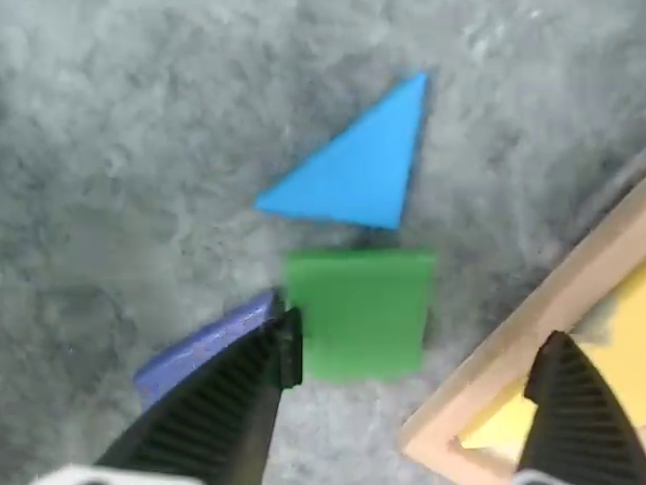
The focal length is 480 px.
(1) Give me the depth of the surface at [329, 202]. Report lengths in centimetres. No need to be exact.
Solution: 11cm
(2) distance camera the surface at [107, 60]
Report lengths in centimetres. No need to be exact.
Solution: 11cm
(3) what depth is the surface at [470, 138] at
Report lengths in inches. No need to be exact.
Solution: 4in
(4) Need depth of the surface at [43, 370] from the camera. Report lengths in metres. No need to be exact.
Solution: 0.14m
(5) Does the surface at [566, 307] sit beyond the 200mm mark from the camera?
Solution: No
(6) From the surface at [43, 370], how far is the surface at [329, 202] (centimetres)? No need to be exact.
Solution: 10cm
